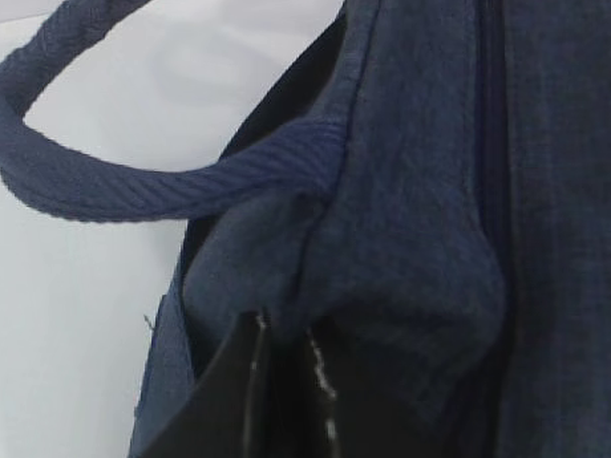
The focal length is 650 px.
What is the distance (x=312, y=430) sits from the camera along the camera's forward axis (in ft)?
0.313

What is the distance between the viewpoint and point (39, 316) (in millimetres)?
313

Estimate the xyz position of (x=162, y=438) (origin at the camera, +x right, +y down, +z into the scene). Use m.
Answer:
(-0.018, 0.026, 0.083)

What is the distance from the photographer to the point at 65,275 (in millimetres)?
327

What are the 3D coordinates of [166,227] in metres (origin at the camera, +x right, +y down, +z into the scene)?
(-0.076, -0.001, 0.355)

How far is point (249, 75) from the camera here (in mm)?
443

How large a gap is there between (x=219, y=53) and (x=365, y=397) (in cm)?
39.2

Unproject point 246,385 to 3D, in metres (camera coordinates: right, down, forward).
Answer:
(-0.009, 0.023, 0.097)

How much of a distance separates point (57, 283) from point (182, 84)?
0.541ft

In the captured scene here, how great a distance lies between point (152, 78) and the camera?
42.2 cm

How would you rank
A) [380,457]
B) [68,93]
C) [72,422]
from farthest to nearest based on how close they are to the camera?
[68,93] → [72,422] → [380,457]

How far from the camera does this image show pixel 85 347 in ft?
1.014

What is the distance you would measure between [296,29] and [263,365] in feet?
1.376

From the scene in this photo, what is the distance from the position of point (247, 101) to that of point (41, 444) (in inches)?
9.42

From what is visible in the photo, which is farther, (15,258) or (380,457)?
(15,258)

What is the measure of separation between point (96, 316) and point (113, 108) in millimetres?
145

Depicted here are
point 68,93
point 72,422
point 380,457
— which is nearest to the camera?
point 380,457

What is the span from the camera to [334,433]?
90 mm

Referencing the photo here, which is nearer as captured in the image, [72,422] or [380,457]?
[380,457]

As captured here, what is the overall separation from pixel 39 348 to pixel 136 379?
4.7 cm

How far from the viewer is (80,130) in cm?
38.5

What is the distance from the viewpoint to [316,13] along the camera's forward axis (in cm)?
49.8

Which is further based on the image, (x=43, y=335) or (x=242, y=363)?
(x=43, y=335)
